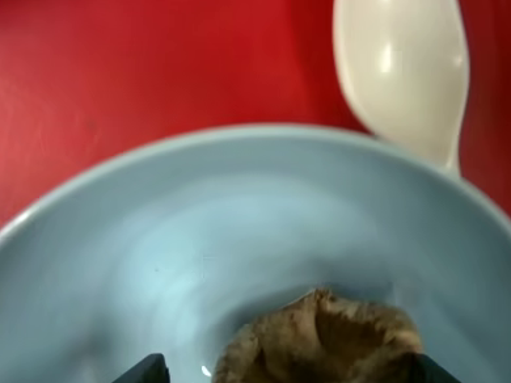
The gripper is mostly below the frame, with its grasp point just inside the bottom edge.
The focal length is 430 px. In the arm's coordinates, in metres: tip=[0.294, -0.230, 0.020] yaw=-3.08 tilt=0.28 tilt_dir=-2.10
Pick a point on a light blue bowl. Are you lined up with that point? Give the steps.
Light blue bowl: pixel (228, 218)
Going straight down, the gripper lands at: (282, 358)
Offset right in the image ≈ -0.012 m
Offset up in the image ≈ 0.032 m
Image right, in the arm's axes = (cos(yaw), sin(yaw)) = (cos(-3.08), sin(-3.08)) = (-0.998, -0.062)
Image up, in the arm's axes = (-sin(yaw), cos(yaw)) = (0.062, -0.998)
Move = offset right × image right + offset up × image up = -0.012 × (-0.998, -0.062) + 0.032 × (0.062, -0.998) = (0.014, -0.031) m
Target = tip + move = (0.294, -0.230) + (0.014, -0.031) = (0.308, -0.261) m
Length of the move = √(0.014² + (-0.031)²) = 0.034 m
Lined up (within 0.02 m)? 0.034 ≥ 0.02, so no
